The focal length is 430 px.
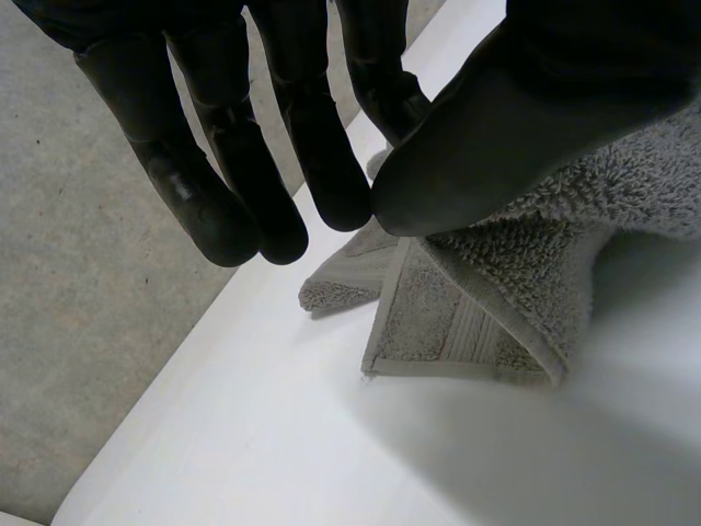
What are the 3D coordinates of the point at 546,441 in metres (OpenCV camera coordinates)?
(0.079, 0.070, 0.172)

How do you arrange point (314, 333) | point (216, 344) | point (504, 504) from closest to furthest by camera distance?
point (504, 504)
point (314, 333)
point (216, 344)

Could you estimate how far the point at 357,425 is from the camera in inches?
10.14

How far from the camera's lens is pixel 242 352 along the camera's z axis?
0.467 m

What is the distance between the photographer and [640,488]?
141mm

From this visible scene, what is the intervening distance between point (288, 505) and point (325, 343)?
124 mm

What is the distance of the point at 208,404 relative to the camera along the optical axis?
0.443 meters

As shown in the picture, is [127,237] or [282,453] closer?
[282,453]

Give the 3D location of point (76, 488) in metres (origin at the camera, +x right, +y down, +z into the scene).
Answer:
(-0.395, 0.318, 0.612)

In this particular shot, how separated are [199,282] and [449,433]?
560mm

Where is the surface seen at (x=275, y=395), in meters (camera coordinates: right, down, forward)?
(-0.063, 0.106, 0.355)

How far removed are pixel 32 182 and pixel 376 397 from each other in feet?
1.873

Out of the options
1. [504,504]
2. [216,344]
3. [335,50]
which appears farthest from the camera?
[335,50]

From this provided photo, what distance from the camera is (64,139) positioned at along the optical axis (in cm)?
58.0

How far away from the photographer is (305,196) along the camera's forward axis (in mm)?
687

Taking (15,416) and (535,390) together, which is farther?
(15,416)

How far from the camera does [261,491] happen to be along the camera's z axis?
0.933 ft

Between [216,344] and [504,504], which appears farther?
[216,344]

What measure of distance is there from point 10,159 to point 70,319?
0.739ft

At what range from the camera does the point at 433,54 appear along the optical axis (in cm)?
67.1

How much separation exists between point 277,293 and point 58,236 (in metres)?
0.338

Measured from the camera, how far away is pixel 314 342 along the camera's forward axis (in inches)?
14.24

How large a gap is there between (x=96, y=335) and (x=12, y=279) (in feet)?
0.421
